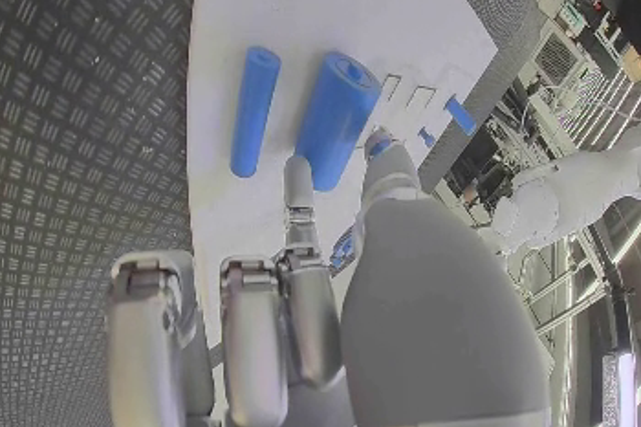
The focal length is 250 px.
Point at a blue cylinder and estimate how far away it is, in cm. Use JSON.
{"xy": [345, 94], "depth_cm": 11.0}
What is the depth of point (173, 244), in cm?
13.3
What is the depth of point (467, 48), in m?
0.226
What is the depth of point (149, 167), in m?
0.091
